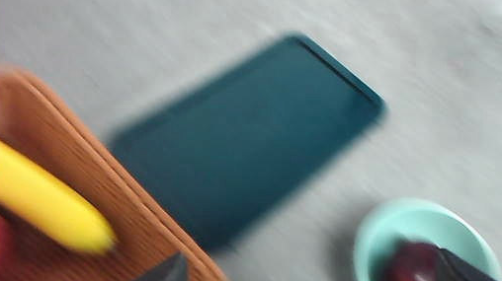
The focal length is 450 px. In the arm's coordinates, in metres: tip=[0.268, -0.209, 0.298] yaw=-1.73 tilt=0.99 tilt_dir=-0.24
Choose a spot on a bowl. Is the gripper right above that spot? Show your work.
Bowl: at (376, 245)
Spot straight below the gripper: below the picture
Gap right in the picture ≈ 0.087 m
Gap up in the picture ≈ 0.126 m
Picture right, in the arm's axes = (cos(yaw), sin(yaw)) = (cos(-1.73), sin(-1.73)) = (-0.159, -0.987)
Picture up, in the arm's axes = (-sin(yaw), cos(yaw)) = (0.987, -0.159)
Move = gap right × picture right + gap up × picture up = 0.087 × (-0.159, -0.987) + 0.126 × (0.987, -0.159) = (0.111, -0.106) m
Goal = tip + move = (0.268, -0.209) + (0.111, -0.106) = (0.379, -0.315) m
Length of the move = √(0.111² + (-0.106)²) = 0.153 m
Lined up (within 0.02 m)? 0.153 ≥ 0.02, so no
